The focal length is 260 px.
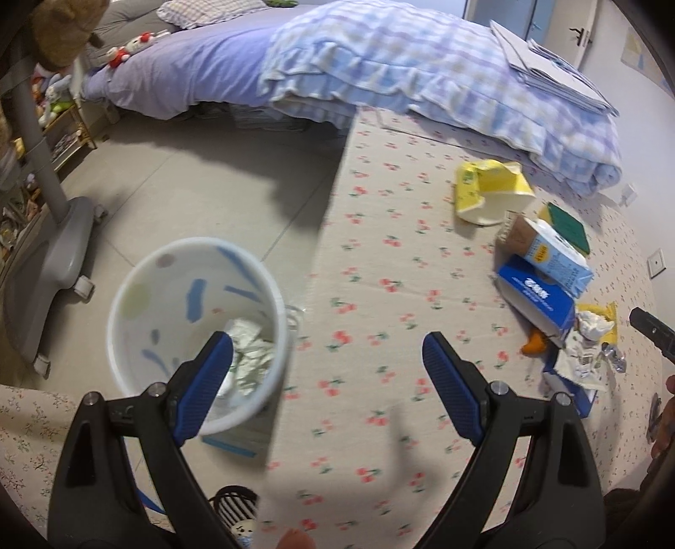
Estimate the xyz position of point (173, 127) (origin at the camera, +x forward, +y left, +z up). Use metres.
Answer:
(0.881, 0.680, 0.611)

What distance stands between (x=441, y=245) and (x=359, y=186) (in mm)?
108

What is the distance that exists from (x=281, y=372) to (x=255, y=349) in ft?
0.436

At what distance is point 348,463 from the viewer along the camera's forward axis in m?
0.148

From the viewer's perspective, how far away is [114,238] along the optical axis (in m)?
0.598

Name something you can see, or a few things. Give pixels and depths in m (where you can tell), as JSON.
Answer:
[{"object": "bin", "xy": [198, 321], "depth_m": 0.355}, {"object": "grey wheeled stand", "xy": [51, 249]}, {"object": "bed", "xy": [203, 72], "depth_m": 0.497}]

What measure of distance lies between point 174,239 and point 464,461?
2.391 feet

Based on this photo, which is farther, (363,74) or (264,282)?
(363,74)

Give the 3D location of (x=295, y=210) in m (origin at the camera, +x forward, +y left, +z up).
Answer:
(0.656, 0.081, 0.144)

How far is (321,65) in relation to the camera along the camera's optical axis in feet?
1.065

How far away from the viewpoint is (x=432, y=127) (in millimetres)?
334

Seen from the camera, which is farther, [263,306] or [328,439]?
[263,306]

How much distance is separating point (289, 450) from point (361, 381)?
0.076m

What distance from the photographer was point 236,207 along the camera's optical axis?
657 mm

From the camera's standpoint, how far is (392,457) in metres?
0.149

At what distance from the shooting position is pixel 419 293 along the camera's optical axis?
0.707ft

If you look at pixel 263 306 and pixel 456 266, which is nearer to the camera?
pixel 456 266

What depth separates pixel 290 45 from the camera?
0.341 metres
